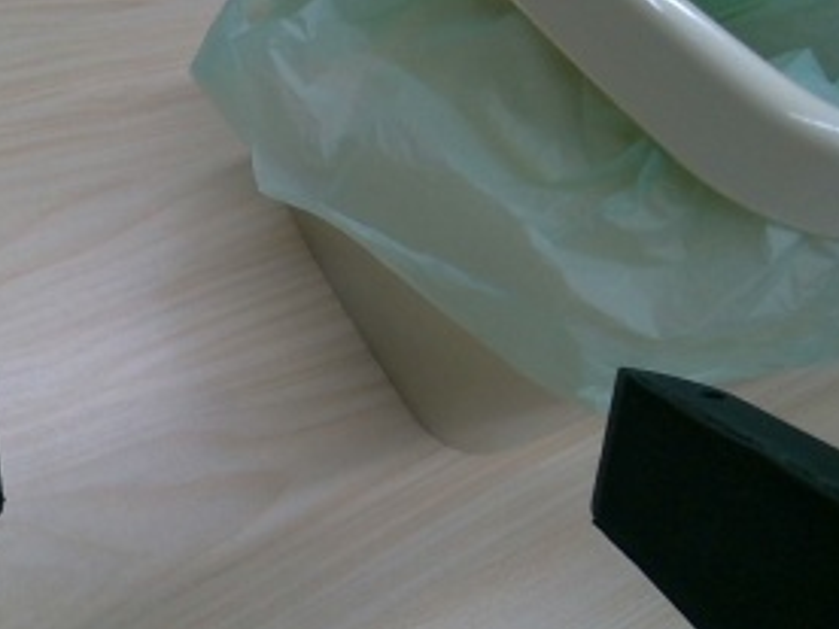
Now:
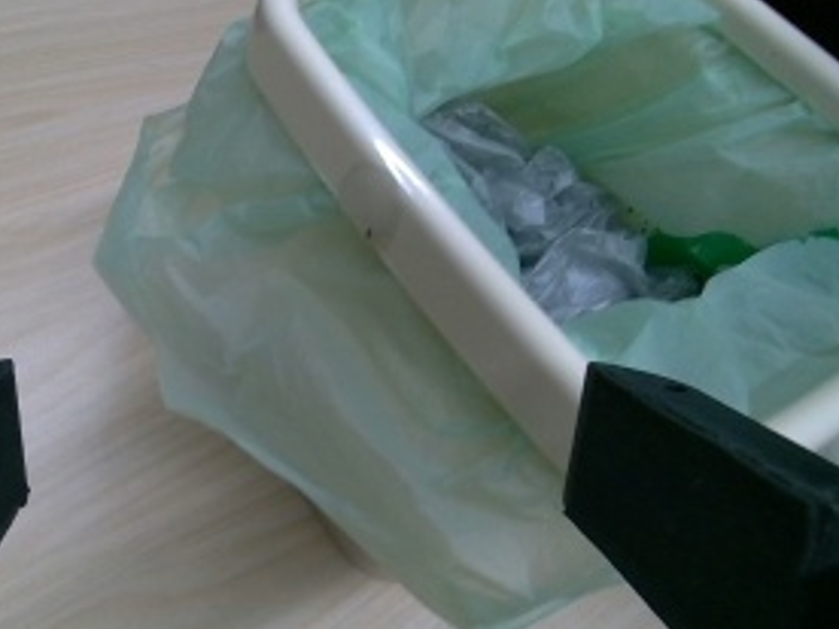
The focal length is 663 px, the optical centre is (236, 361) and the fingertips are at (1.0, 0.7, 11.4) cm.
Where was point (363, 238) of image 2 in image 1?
out of view
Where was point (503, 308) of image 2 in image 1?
[655, 4]
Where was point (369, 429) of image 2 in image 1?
[484, 176]
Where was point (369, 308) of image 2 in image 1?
[491, 56]
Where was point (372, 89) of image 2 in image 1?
out of view
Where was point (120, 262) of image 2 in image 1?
[219, 59]
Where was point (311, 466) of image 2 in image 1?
[412, 233]
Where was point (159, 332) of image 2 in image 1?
[254, 131]
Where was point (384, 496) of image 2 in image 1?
[496, 249]
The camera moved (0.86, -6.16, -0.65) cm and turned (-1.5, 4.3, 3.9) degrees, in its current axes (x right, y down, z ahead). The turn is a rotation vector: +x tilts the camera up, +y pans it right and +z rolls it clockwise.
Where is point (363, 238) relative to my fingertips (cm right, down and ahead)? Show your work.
Same point in image 1: out of view, so can't triangulate
Depth by eye ≈ 14.6 cm
Right of the camera = (x - centre x) * depth / focal length = (363 - 236) * 14.6 / 663 = 2.8 cm
Down from the camera = (y - centre y) * depth / focal length = (238 - 361) * 14.6 / 663 = -2.7 cm
Offset = (right, down, depth) - fingertips = (2.8, -2.7, 14.6) - (1.0, 0.7, 11.4) = (1.8, -3.4, 3.2) cm
Between the fingers? no
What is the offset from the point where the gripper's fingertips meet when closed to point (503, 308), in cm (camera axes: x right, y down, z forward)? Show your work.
Same point in image 1: (655, 4)
Lens distortion: small
Without the rotation = (655, 4) rotated by (1.5, -4.3, -3.9) degrees = (569, -29)
Disparity in y = -29 - 308 = -337 px
Pixels from centre = -29 - 361 = -390 px
Depth = (focal length * move down - pixels from centre * move ahead) / disparity = (663 * (-6.16) - (-390) * (-0.65)) / (-337) = (-4084.08 - 253.5) / (-337) = -4337.58 / (-337) = 12.9 cm
Right of the camera = (x - centre x) * depth / focal length = (503 - 236) * 12.9 / 663 = 5.2 cm
Down from the camera = (y - centre y) * depth / focal length = (308 - 361) * 12.9 / 663 = -1.0 cm
Offset = (right, down, depth) - fingertips = (5.2, -1.0, 12.9) - (1.0, 0.7, 11.4) = (4.2, -1.7, 1.5) cm
Between the fingers? no
